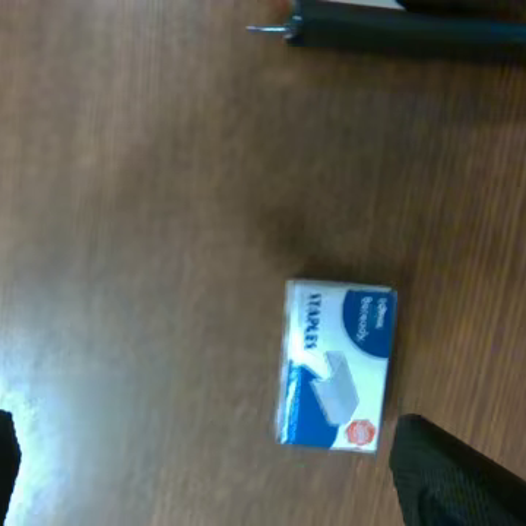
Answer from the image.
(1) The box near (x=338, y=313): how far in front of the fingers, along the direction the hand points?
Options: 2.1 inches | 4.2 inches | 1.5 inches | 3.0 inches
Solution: 2.1 inches
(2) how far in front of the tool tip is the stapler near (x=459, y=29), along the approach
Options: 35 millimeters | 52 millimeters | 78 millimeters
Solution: 78 millimeters
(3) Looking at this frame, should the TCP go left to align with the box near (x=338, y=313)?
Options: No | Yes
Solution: No
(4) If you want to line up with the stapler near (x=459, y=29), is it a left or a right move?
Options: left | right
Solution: right
